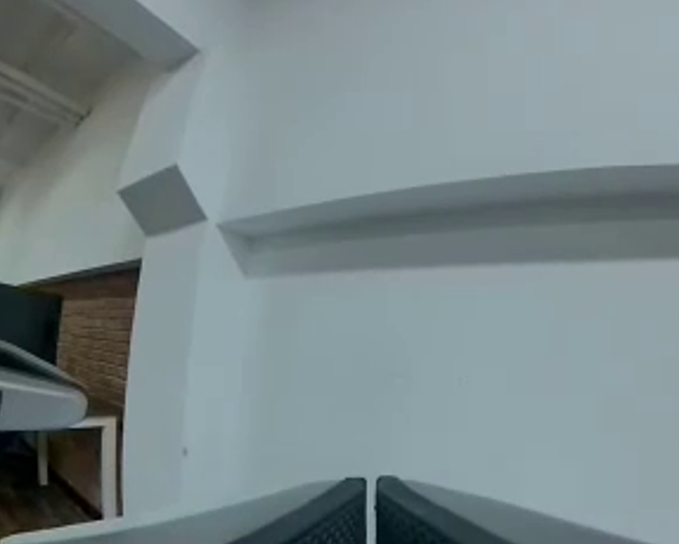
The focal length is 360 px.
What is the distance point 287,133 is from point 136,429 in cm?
116.9

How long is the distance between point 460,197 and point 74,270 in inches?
108.67

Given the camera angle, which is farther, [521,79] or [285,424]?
[285,424]

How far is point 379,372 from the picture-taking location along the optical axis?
92.0 cm

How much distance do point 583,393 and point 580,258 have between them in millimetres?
308

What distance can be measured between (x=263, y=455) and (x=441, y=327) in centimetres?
70.6

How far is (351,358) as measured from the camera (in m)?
0.974

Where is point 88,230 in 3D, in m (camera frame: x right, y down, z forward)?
(-1.855, -0.339, 2.418)

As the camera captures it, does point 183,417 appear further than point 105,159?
No

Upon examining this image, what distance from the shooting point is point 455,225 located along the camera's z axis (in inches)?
35.23

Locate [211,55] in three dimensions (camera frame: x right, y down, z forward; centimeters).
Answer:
(-51.1, -85.8, 130.6)

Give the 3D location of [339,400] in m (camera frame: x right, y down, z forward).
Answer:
(-0.004, 0.361, 0.962)

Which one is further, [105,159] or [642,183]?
[105,159]

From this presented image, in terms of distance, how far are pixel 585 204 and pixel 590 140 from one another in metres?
0.149

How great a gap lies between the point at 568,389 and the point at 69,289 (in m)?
3.239

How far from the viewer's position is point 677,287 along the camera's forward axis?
582mm

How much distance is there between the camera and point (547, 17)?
787mm

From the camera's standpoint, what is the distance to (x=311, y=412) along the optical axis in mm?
1003

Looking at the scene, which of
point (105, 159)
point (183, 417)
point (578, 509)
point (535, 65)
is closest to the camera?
point (578, 509)

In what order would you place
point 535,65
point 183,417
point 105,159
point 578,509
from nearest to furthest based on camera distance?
point 578,509 → point 535,65 → point 183,417 → point 105,159

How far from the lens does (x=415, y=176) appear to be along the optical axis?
34.10 inches

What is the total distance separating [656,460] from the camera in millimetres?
521

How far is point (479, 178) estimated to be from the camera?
0.784m
